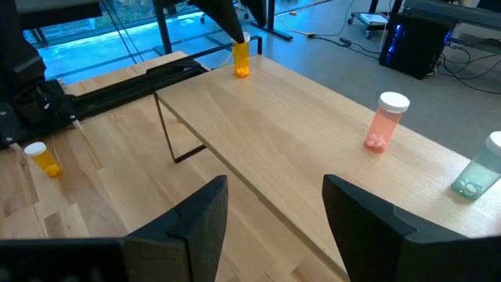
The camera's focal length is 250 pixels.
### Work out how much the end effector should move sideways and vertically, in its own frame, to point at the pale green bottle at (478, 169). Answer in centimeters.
18.2 cm to the right, 4.4 cm down

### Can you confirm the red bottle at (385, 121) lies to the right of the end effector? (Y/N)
Y

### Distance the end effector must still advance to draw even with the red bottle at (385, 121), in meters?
0.147 m

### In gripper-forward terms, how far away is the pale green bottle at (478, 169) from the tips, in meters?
0.099 m

